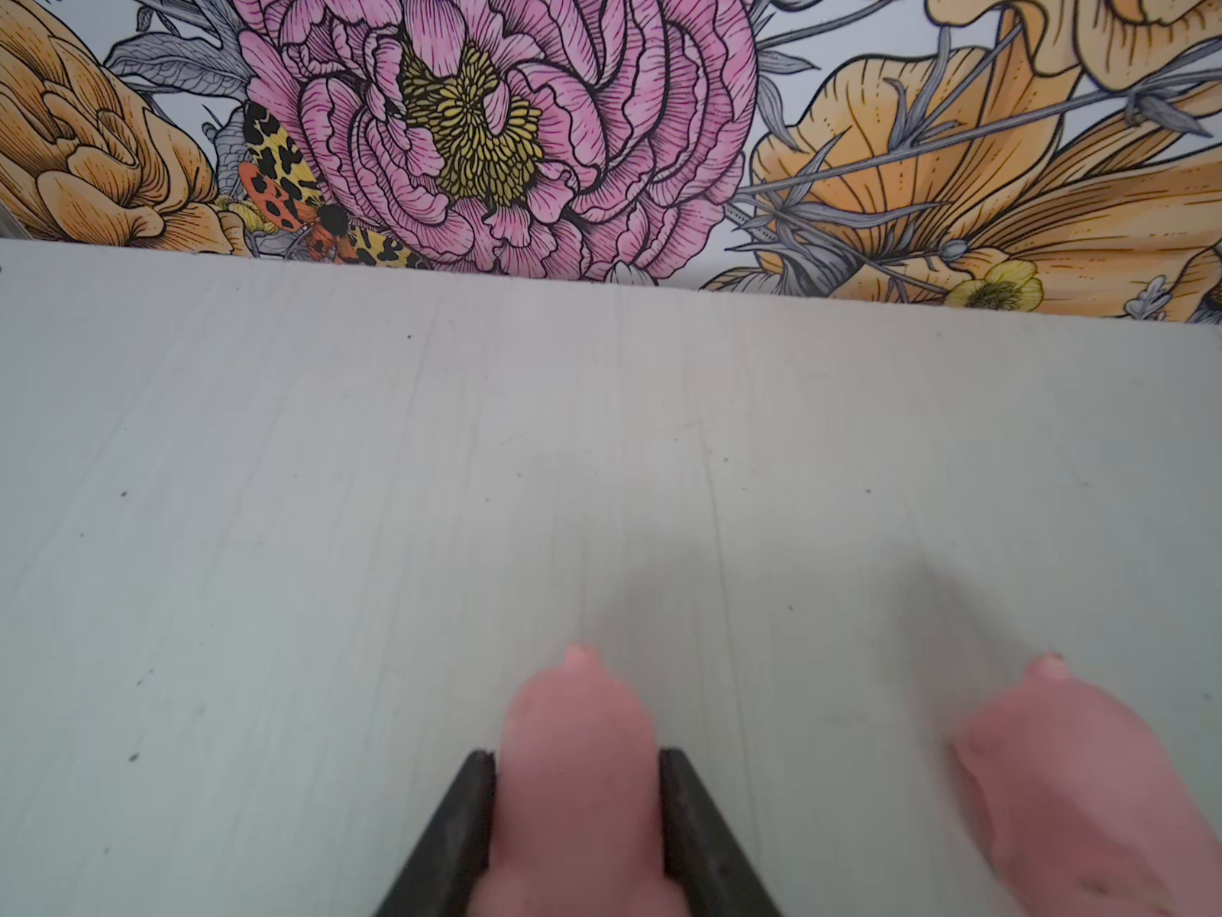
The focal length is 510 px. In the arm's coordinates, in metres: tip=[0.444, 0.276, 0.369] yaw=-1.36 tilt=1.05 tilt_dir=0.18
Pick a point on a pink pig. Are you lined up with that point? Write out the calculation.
Pink pig: at (1100, 842)
Going straight down, the gripper lands at: (568, 778)
Offset right in the picture ≈ 0.086 m
Offset up in the picture ≈ -0.010 m
Picture right, in the arm's axes = (cos(yaw), sin(yaw)) = (cos(-1.36), sin(-1.36)) = (0.209, -0.978)
Picture up, in the arm's axes = (-sin(yaw), cos(yaw)) = (0.978, 0.209)
Move = offset right · picture right + offset up · picture up = 0.086 · (0.209, -0.978) + (-0.010) · (0.978, 0.209) = (0.008, -0.086) m
New position = tip + move = (0.444, 0.276) + (0.008, -0.086) = (0.452, 0.190) m
Distance to move = √(0.008² + (-0.086)²) = 0.086 m
Lined up (within 0.02 m)? 0.086 ≥ 0.02, so no
